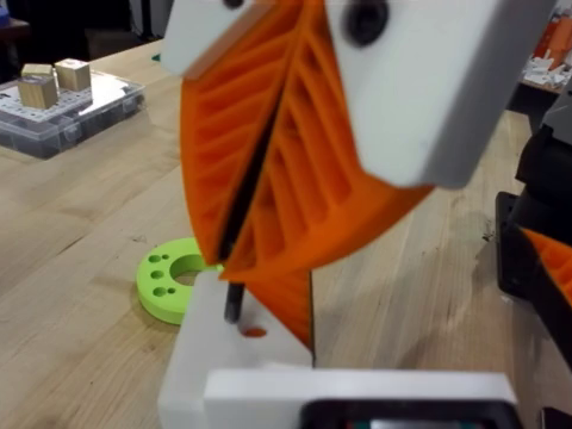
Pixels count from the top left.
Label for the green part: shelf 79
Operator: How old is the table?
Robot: Can't tell from the photo.
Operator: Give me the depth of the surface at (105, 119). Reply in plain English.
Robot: The surface at (105, 119) sits about 0.574m away.
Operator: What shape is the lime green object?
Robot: It is a round ring with small holes in it.
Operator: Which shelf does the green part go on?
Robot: Shelf 79
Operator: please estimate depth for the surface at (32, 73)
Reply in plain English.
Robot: I'd estimate 0.517m.
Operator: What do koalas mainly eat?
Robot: Koalas mainly eat eucalyptus leaves.
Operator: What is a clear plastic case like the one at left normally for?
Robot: It is normally used for storing and sorting small items.
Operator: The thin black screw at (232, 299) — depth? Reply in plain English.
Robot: It's 0.151m away.
